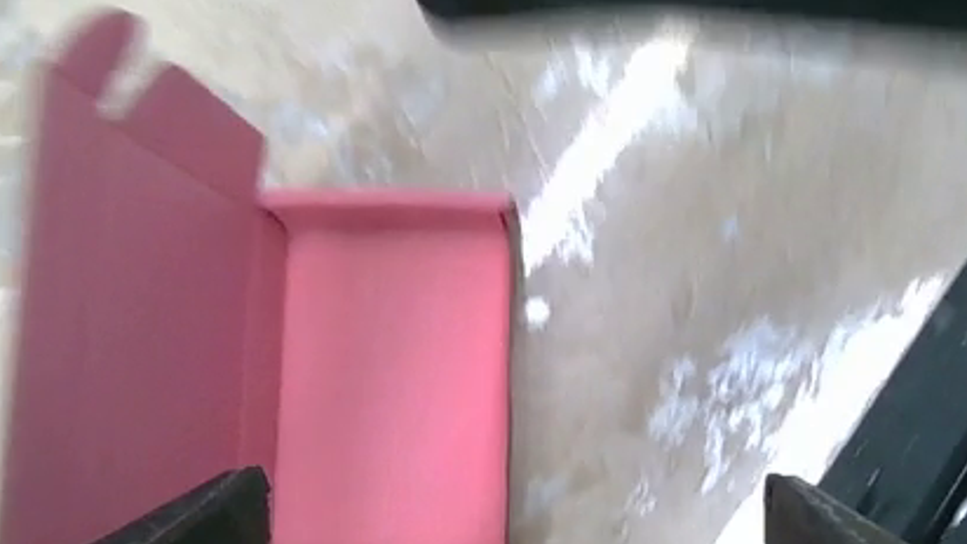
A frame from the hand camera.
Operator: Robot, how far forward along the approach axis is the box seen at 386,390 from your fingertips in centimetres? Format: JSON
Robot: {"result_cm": 11.0}
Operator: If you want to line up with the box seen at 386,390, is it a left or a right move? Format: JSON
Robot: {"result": "left"}
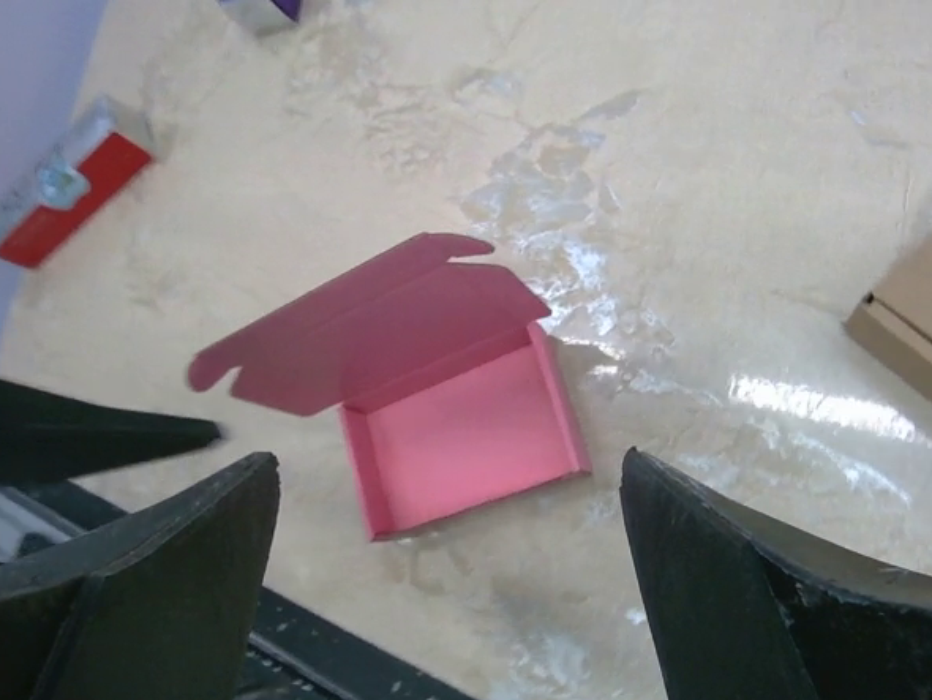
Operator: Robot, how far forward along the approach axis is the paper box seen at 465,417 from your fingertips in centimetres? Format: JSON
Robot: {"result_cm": 13.2}
